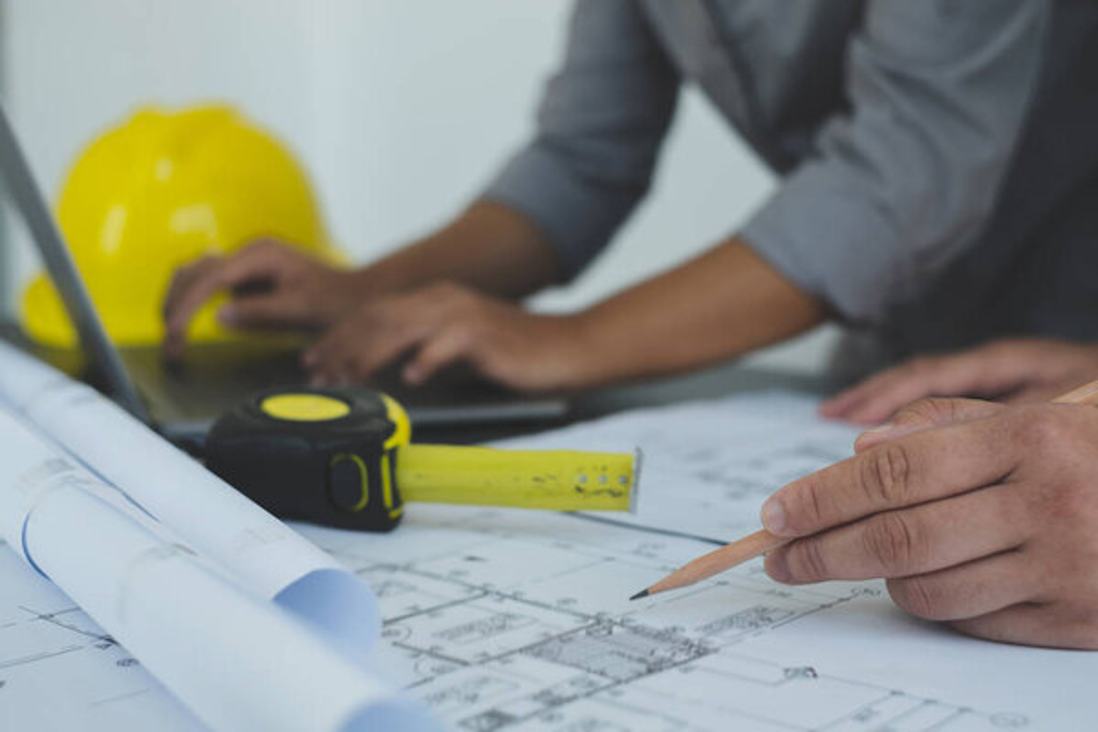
Prompt: From this photo, how wide is the yellow hard hat seen at (169, 216)? No need to be exact.
Response: about 0.22m

Prompt: Distance between the yellow hard hat seen at (169, 216) and the tape measure seen at (388, 469) please
No need to be exact.
Response: about 0.58m

Prompt: Give the true size of the tape measure seen at (388, 469) along its longest axis. No need to be exact.
Response: about 0.19m

Prompt: Compare the depth of the tape measure seen at (388, 469) and the yellow hard hat seen at (169, 216). Which is farther?
Response: the yellow hard hat

